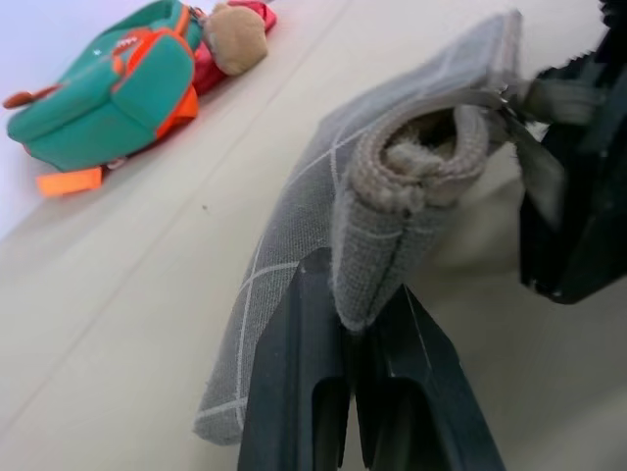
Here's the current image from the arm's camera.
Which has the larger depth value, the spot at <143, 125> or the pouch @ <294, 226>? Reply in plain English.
The spot at <143, 125> is further away.
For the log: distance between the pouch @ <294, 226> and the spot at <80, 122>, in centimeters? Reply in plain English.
roughly 40.3 cm
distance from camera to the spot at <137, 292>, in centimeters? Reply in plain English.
Roughly 26.2 cm.
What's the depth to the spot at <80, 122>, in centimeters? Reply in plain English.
The spot at <80, 122> sits about 41.5 cm away.
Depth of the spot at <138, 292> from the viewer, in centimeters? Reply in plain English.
The depth is 26.1 cm.
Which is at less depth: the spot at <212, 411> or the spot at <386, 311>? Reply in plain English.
The spot at <386, 311>.
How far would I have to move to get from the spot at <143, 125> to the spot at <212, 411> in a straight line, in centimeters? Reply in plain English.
roughly 39.4 cm
